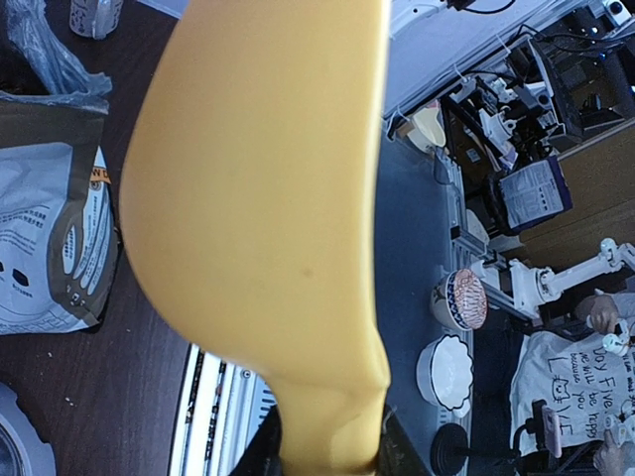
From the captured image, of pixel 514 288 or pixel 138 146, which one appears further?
pixel 514 288

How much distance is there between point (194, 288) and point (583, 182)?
297.1cm

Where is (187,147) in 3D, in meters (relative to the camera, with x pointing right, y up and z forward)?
(-0.028, 0.020, 0.060)

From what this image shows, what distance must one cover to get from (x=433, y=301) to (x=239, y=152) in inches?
23.31

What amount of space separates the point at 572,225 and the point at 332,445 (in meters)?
2.820

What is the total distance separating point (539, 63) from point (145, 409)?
2.600 ft

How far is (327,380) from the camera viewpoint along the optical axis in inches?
2.51

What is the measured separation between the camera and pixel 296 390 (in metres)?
0.066

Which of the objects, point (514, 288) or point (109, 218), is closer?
point (109, 218)

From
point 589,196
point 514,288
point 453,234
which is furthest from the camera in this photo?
point 589,196

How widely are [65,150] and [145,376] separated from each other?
0.937ft

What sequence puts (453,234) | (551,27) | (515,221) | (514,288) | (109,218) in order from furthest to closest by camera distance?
(515,221)
(514,288)
(453,234)
(551,27)
(109,218)

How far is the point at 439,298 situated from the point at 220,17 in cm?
58.5

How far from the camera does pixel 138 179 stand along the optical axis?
0.063 metres

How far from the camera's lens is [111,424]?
0.900ft

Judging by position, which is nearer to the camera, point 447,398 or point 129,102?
point 129,102

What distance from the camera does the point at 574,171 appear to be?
2204 mm

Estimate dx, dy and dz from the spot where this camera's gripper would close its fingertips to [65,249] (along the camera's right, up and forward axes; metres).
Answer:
(-0.149, 0.052, 0.057)

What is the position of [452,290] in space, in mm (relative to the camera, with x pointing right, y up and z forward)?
(222, -74, 558)

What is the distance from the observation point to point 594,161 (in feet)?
6.785

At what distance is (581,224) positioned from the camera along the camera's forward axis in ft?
6.738

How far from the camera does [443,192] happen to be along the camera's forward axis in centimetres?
79.0

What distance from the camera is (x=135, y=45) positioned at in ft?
1.384

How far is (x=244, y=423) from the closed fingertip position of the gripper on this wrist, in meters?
0.330

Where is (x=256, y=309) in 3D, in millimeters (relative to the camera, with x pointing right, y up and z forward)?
(-13, -12, 61)

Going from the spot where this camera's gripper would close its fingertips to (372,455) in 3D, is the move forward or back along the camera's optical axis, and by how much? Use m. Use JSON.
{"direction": "back", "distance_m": 0.025}

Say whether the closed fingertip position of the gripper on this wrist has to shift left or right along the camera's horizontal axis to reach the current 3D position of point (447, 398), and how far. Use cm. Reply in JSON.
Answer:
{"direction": "right", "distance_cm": 21.0}
